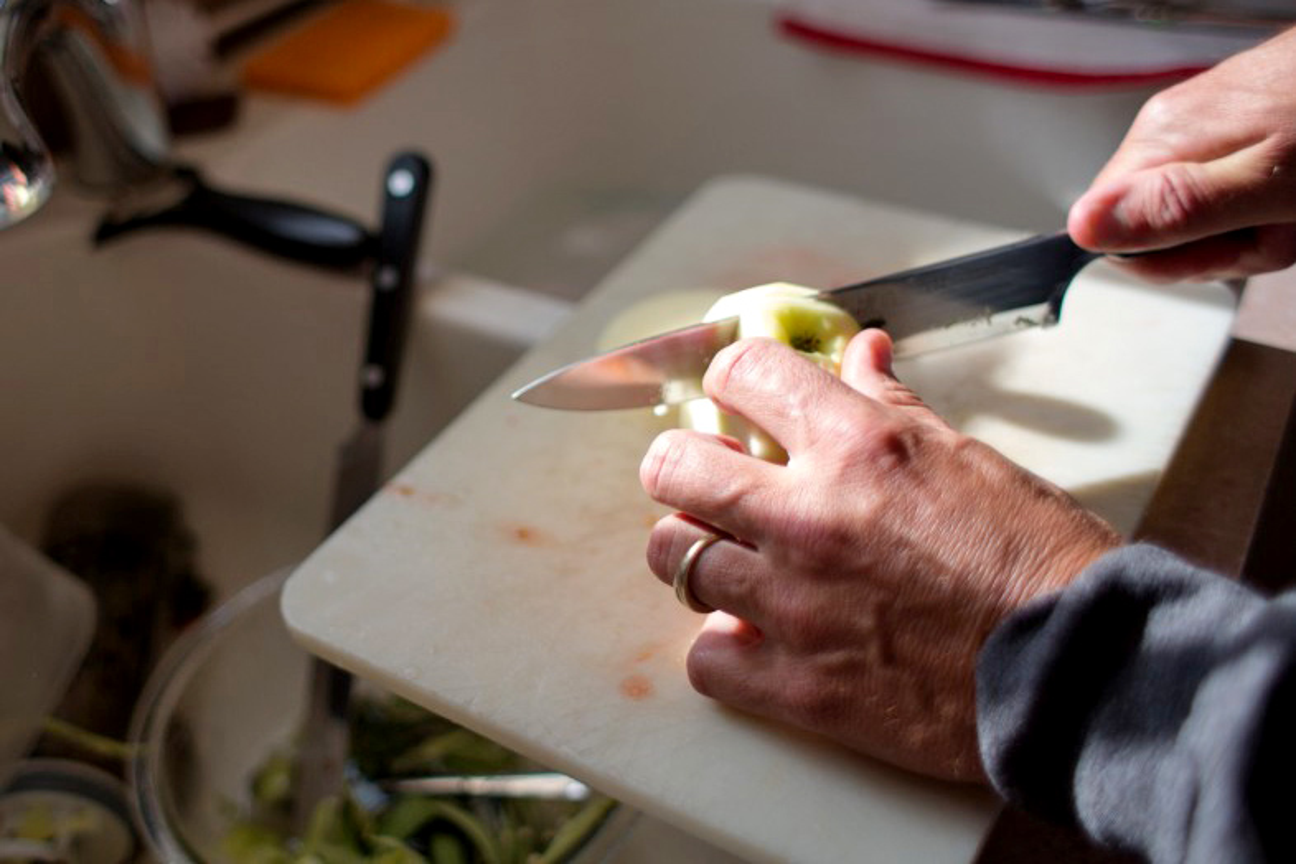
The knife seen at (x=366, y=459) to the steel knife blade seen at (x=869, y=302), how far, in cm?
roughly 22.1 cm
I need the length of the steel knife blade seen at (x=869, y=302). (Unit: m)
roughly 0.194 m
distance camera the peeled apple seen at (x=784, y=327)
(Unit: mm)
roughly 557 mm
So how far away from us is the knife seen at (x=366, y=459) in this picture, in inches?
roughly 27.0 in
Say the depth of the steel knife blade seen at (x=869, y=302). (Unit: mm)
roughly 571 mm
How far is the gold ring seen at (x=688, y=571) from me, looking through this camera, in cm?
roughly 51.2 cm
